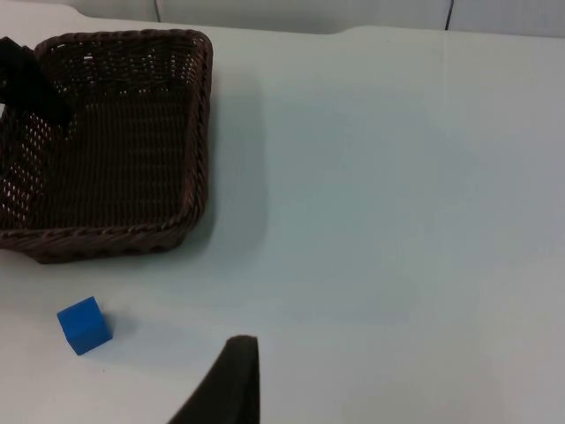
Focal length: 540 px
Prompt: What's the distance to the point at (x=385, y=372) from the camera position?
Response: 40.7 cm.

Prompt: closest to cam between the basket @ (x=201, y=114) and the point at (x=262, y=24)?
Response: That's the basket @ (x=201, y=114).

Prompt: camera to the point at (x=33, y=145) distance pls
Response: The camera is 53.0 cm from the point at (x=33, y=145).

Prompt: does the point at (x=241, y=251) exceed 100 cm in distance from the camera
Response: nope

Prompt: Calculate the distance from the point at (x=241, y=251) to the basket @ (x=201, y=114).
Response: I get 14.1 cm.

